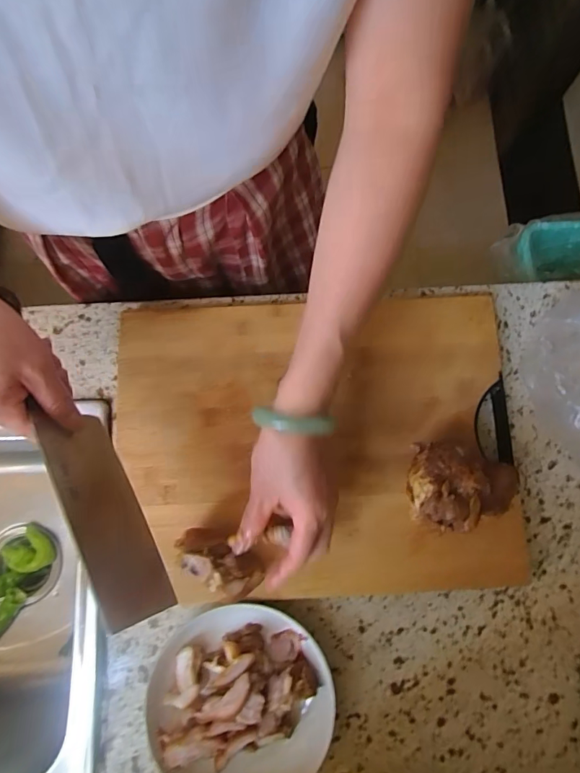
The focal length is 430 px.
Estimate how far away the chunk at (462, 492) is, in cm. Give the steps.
Edge pixels: (406, 487), (518, 487)
Real span: about 10.2 cm
Apparent span = 518 - 406 = 112 px
Depth = focal length * real span / apparent span = 430 * 10.2 / 112 = 39.2 cm
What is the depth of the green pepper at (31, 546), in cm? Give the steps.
Edge pixels: (5, 568), (48, 533)
Real span: about 8.0 cm
Apparent span = sqrt((48 - 5)^2 + (568 - 533)^2) = 55 px
Depth = focal length * real span / apparent span = 430 * 8.0 / 55 = 62.5 cm
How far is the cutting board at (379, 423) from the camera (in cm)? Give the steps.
Edge pixels: (115, 387), (502, 387)
Real span: about 39.3 cm
Apparent span = 502 - 115 = 387 px
Depth = focal length * real span / apparent span = 430 * 39.3 / 387 = 43.7 cm
